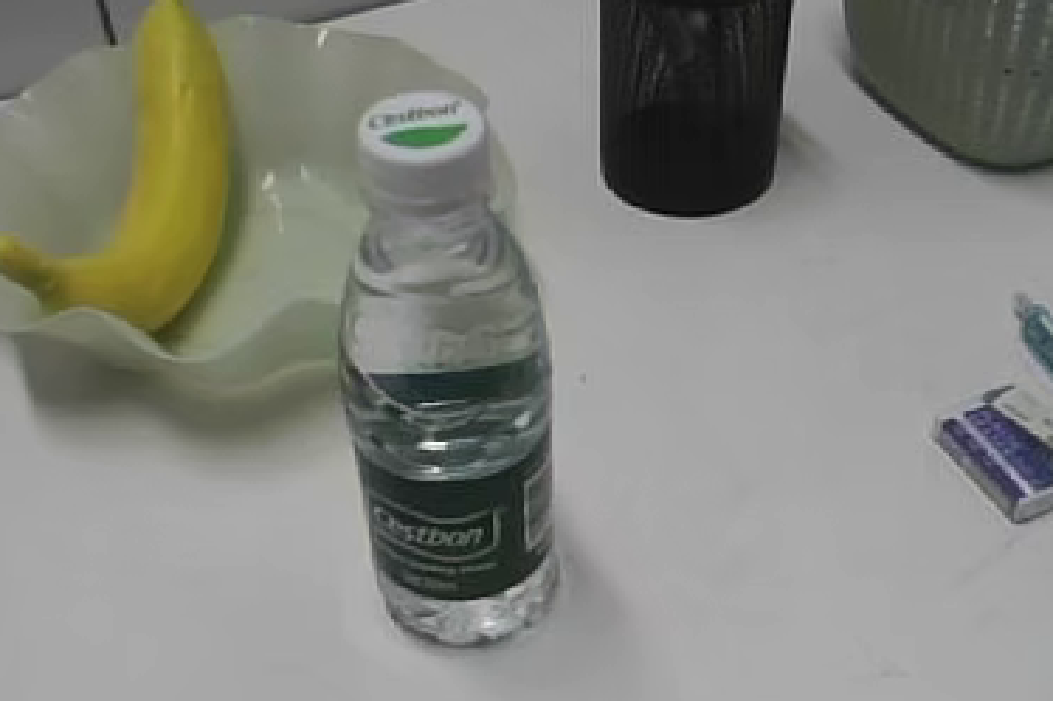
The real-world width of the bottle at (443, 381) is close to 6 centimeters.
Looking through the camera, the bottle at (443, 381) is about 36 centimeters away.
